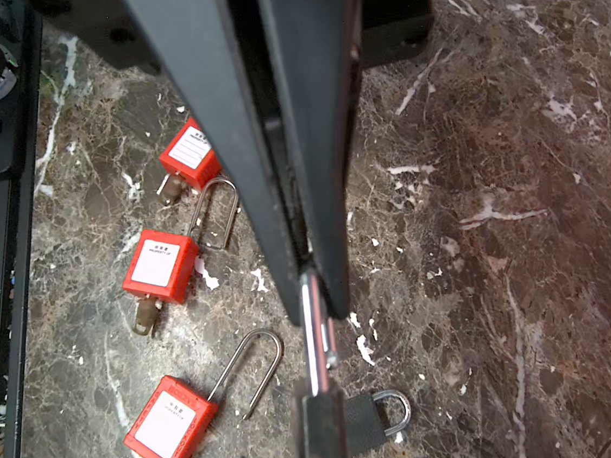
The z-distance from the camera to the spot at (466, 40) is 0.36 meters.
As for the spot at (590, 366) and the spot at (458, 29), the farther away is the spot at (458, 29).
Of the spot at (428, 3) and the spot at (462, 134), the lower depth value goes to the spot at (428, 3).
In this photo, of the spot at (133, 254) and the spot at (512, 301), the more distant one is the spot at (133, 254).
